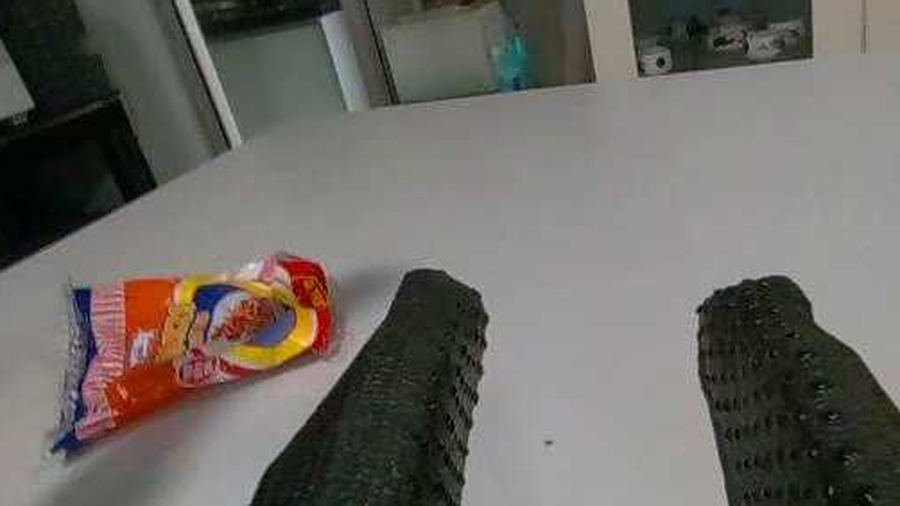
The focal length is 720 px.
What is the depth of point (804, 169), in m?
0.401
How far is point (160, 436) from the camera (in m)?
0.292
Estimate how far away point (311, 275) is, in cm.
36.9
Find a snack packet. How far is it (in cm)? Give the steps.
Location: (153, 340)
Opposite edges: (67, 370), (332, 327)
Size in the image = √((332 - 67)² + (370 - 327)²) = 268 px
True size ≈ 12.2 cm
Depth = focal length × true size / size in the image = 720 × 12.2 / 268 = 32.8 cm
